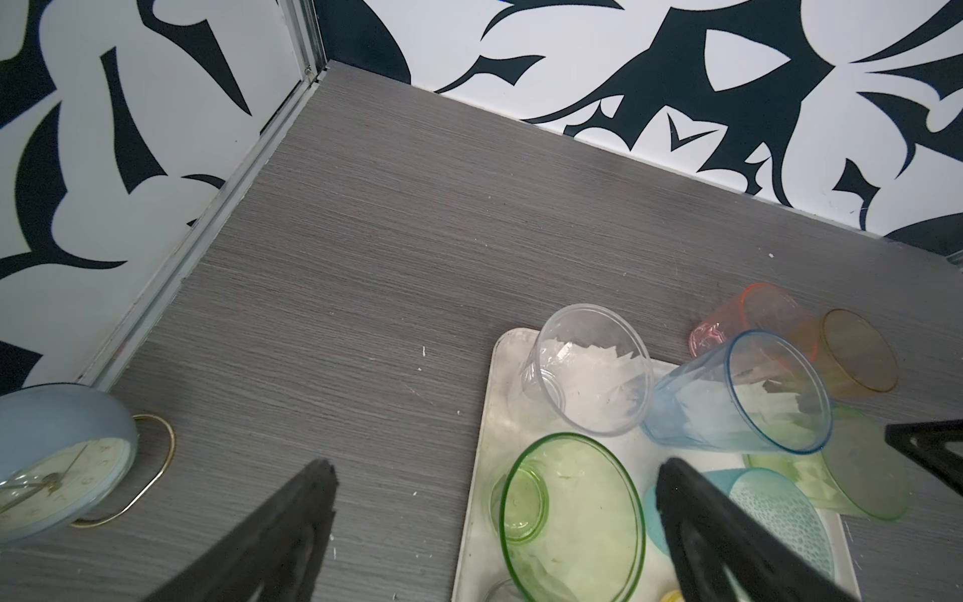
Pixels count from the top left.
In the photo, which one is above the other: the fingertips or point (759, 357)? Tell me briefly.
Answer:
Point (759, 357) appears above the fingertips in the photo.
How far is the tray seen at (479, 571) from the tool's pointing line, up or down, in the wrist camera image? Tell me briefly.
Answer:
Moving 8.9 inches down aligns it.
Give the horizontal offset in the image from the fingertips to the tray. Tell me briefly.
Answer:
Roughly 0.3 inches left.
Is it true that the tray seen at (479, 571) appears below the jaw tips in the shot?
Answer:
Yes.
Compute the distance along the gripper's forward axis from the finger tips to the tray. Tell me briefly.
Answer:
About 3.3 inches.
